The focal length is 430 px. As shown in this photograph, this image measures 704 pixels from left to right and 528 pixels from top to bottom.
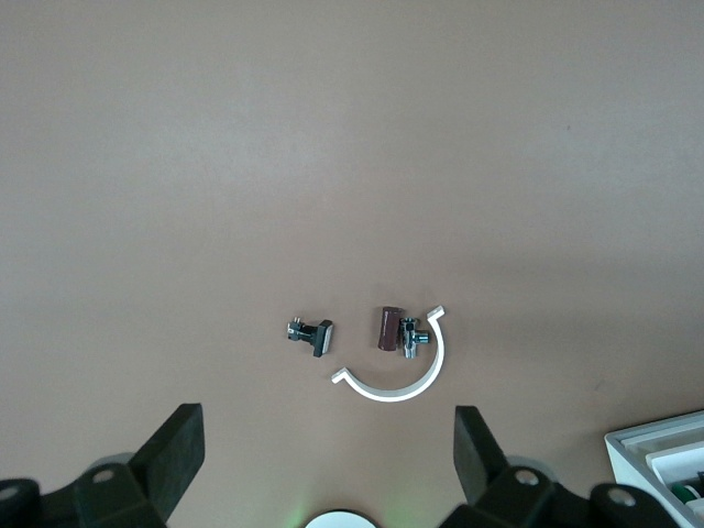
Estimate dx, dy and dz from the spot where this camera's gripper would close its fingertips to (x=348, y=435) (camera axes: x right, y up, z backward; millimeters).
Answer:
(-1, -204, -516)

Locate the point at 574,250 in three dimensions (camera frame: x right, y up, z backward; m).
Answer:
(0.315, 0.026, -0.609)

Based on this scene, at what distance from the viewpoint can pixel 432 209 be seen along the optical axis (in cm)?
61.3

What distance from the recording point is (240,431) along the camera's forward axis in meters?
0.693

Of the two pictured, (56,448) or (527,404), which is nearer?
(527,404)

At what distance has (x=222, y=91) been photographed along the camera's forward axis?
1.980ft

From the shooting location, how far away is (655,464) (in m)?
0.556

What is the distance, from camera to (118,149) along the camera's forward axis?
62.7 centimetres

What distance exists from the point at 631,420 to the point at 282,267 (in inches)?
22.95

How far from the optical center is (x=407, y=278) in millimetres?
632

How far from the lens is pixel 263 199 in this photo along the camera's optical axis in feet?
2.055

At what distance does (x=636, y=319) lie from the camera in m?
0.621

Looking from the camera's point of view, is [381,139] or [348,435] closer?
[381,139]

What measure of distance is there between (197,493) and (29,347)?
1.207 ft

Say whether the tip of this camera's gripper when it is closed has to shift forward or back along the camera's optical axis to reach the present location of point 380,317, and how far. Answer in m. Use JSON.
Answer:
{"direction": "forward", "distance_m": 0.480}

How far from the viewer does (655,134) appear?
0.576 metres

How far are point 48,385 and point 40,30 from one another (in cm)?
54.6

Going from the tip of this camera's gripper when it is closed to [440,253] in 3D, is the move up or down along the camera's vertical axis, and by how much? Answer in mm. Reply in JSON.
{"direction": "up", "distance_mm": 84}

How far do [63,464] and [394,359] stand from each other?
598 mm

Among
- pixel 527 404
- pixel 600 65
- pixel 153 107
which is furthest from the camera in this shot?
pixel 527 404

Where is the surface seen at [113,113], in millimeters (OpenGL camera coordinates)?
(-354, 227, -618)

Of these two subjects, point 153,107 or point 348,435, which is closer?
point 153,107

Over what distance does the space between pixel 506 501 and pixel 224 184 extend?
1.977ft

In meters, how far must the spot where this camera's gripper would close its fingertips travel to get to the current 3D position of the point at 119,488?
0.079

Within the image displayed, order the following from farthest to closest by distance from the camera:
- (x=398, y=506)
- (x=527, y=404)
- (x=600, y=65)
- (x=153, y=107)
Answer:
(x=398, y=506) → (x=527, y=404) → (x=153, y=107) → (x=600, y=65)

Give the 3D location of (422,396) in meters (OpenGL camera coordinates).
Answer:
(0.105, -0.199, -0.662)

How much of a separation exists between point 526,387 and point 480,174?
0.330m
